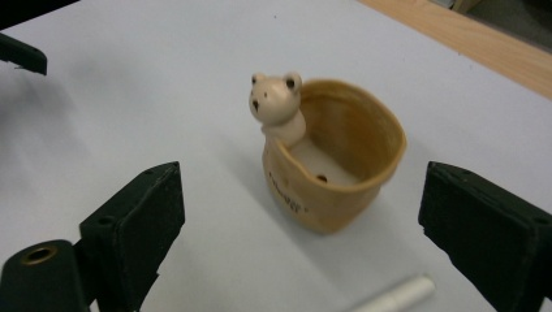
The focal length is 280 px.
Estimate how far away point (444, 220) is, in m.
0.081
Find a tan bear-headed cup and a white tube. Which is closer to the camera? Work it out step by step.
Tan bear-headed cup: at (327, 173), depth ≈ 22.4 cm
White tube: at (413, 290), depth ≈ 17.0 cm
Comparison: 17.0 < 22.4
Answer: white tube
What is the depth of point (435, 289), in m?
0.172
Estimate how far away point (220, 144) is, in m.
0.247
